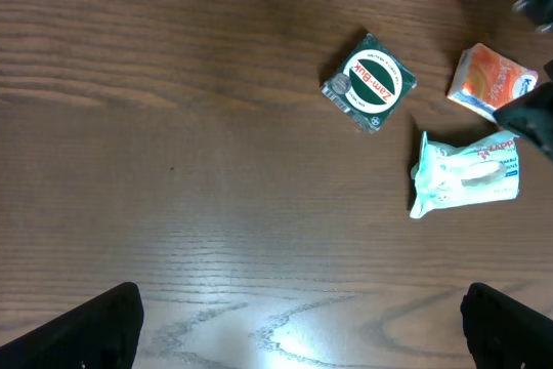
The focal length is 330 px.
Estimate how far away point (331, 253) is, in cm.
32.6
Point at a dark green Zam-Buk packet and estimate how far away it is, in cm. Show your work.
Location: (371, 82)
Endpoints: (345, 112), (394, 57)
Apparent size = √((394 - 345)² + (112 - 57)²) = 74 px
Physical size ≈ 6.7 cm
Depth = focal length × physical size / apparent size = 330 × 6.7 / 74 = 29.9 cm
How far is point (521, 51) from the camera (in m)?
0.345
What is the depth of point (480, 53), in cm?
31.2
